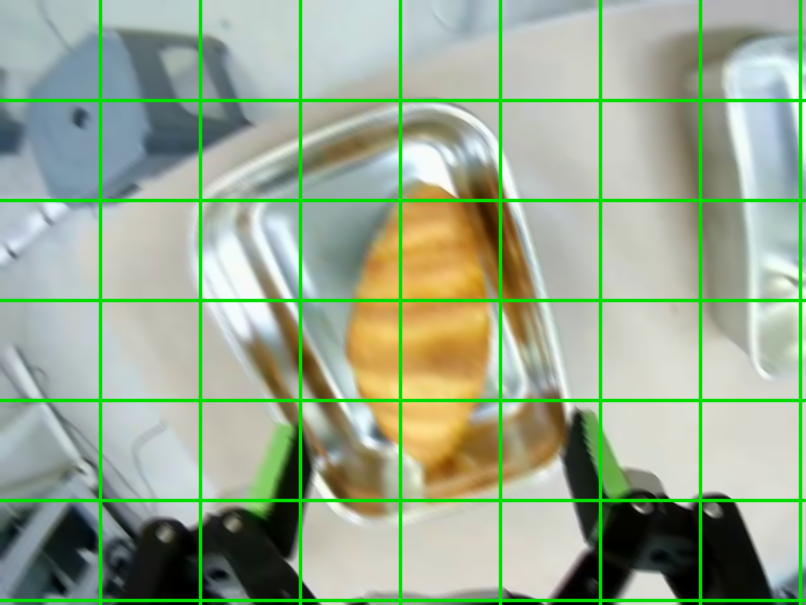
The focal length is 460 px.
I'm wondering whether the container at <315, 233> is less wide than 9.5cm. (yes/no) No
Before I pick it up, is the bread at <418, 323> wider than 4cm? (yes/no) Yes
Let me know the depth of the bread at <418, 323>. It's about 19.5cm away.
